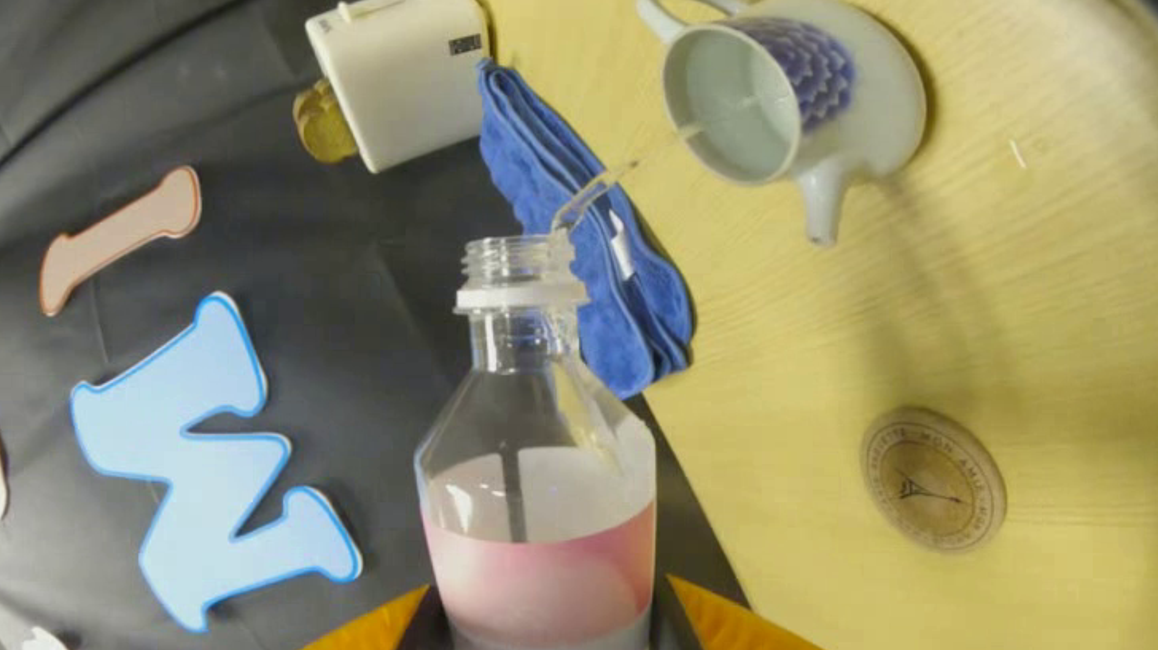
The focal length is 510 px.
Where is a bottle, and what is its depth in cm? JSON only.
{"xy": [536, 452], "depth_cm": 10.2}
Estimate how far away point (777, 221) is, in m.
0.253
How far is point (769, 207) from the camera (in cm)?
25.2
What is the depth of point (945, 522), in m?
0.213
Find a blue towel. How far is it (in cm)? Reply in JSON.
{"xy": [641, 317], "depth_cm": 43.7}
